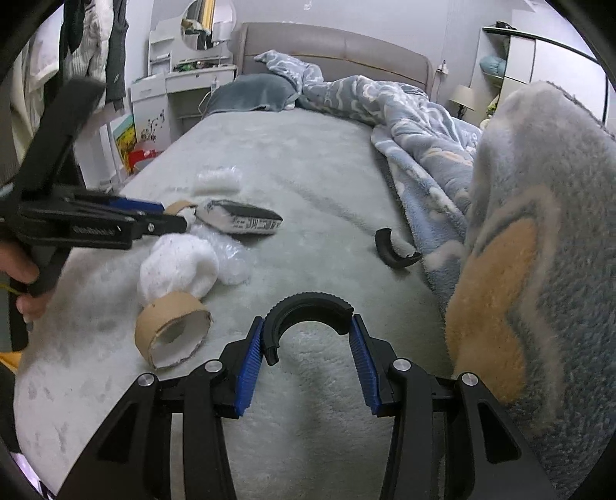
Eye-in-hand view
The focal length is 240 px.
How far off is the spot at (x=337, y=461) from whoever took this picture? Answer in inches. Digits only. 3.8
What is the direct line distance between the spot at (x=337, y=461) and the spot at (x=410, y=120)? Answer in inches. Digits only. 23.5
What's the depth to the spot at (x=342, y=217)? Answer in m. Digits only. 0.275
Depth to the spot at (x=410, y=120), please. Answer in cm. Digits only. 43.9
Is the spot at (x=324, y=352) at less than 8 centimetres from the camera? No.
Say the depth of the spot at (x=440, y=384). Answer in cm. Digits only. 6.7
